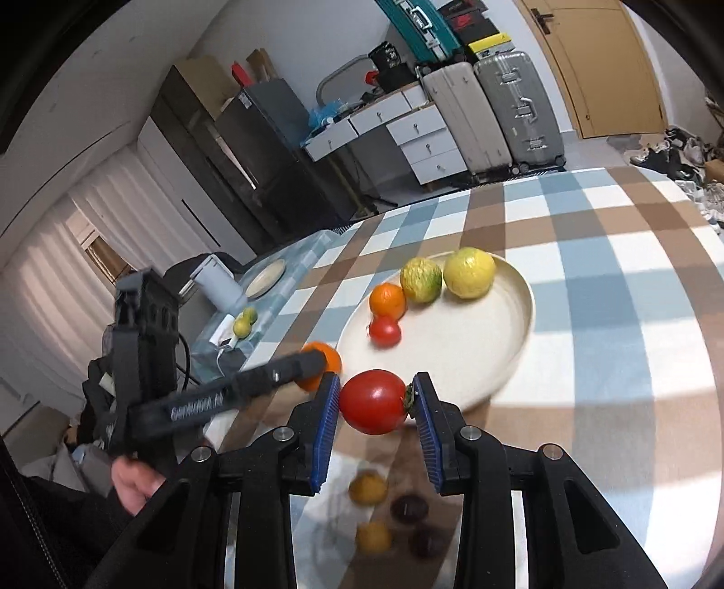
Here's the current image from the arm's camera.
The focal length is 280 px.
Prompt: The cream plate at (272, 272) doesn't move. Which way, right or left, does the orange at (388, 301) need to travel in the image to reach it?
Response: left

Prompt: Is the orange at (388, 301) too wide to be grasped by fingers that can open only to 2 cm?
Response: yes

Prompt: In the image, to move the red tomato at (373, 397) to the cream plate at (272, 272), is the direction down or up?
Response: up

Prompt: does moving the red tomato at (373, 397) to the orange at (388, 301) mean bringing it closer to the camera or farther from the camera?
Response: farther

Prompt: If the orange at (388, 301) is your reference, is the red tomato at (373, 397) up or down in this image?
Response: down

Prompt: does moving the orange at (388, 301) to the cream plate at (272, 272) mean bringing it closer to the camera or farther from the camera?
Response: farther

